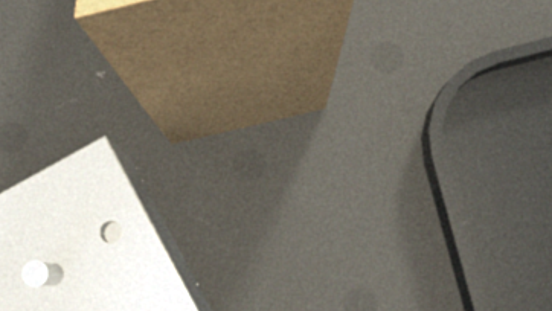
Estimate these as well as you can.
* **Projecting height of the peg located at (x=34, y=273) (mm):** 16
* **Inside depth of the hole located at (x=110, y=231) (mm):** 7
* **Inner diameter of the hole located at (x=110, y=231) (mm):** 6
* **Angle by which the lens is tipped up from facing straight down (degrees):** 9
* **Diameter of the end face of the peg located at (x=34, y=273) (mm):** 6
